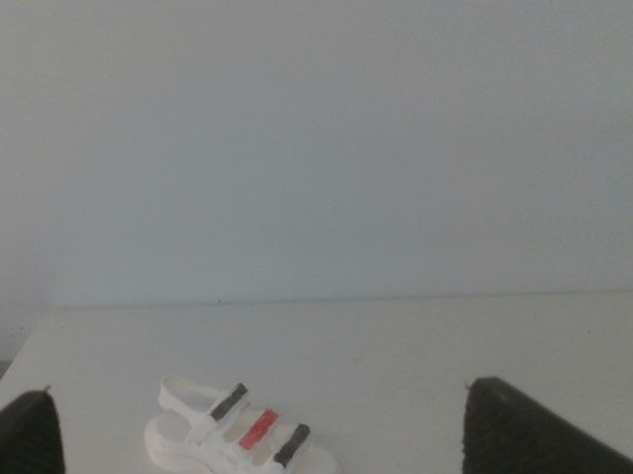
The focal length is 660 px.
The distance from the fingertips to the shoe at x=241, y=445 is 10.9 in.
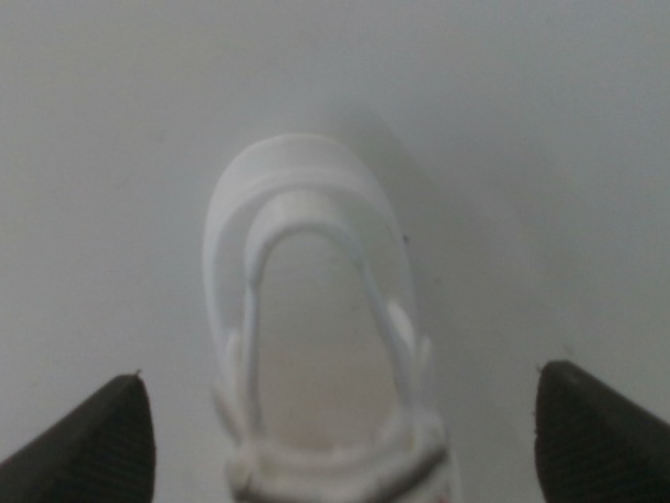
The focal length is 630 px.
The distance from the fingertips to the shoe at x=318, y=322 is 1.6 in.
